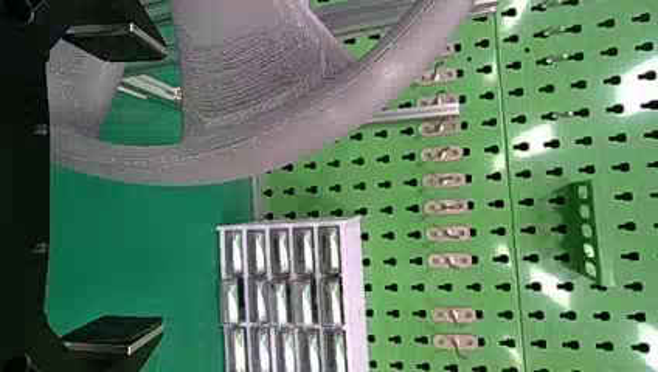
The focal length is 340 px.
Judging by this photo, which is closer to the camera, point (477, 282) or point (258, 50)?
point (258, 50)

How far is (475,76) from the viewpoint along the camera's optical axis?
2.028ft

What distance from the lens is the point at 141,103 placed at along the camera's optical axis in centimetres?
43.5

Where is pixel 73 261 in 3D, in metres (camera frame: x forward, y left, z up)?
(0.334, 0.259, -0.073)

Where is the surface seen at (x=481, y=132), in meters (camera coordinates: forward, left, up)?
(0.612, -0.277, 0.104)

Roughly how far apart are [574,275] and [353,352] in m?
0.401

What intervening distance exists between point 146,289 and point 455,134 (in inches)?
21.93

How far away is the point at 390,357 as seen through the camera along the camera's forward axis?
25.05 inches

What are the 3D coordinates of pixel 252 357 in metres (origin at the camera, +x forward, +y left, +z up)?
(0.542, 0.128, -0.274)

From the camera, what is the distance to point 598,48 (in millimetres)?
570

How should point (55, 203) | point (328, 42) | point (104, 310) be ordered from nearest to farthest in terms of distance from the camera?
point (328, 42) < point (55, 203) < point (104, 310)

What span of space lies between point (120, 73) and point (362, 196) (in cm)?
52.4

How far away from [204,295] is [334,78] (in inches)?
19.82

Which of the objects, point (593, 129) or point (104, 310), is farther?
point (593, 129)

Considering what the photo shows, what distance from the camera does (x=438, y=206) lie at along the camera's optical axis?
62.5 centimetres

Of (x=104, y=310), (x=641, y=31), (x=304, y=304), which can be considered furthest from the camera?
(x=641, y=31)

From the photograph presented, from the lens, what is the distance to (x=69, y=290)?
0.327 meters

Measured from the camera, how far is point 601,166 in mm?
563

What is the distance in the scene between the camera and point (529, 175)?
1.957 ft

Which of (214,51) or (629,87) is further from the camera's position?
(629,87)

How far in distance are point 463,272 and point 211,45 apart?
592 mm

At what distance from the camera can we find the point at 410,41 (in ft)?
0.368

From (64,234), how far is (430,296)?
560mm
